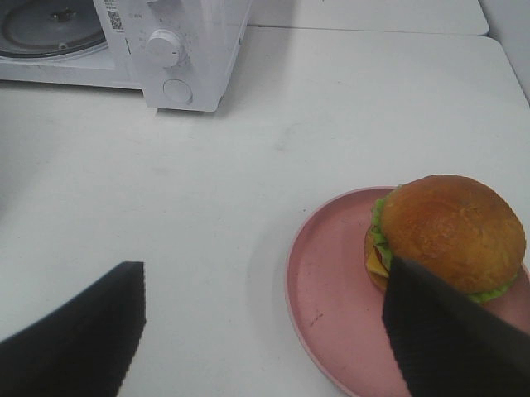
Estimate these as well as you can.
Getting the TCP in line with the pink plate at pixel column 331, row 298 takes 6.4 centimeters to the right and 16.1 centimeters down.
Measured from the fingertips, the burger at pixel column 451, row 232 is 23.2 centimeters away.
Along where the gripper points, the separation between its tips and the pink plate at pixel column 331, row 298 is 21.0 centimeters.
